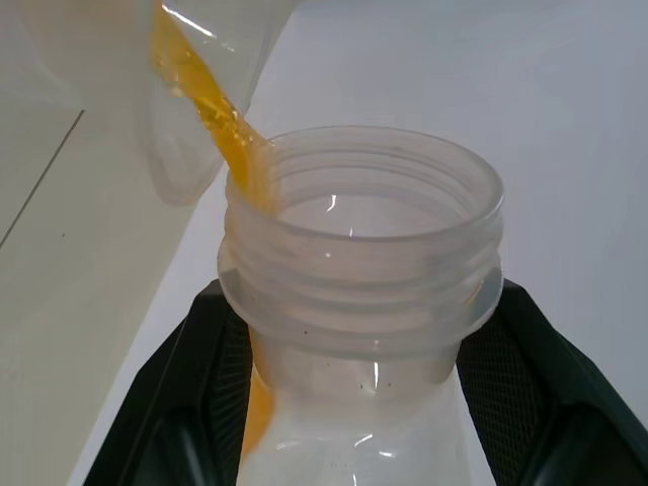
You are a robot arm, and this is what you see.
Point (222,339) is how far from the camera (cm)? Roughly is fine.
7 cm
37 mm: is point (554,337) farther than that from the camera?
yep
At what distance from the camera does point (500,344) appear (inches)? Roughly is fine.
3 in
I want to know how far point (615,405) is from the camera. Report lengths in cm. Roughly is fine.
6 cm
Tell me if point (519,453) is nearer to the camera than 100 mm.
yep
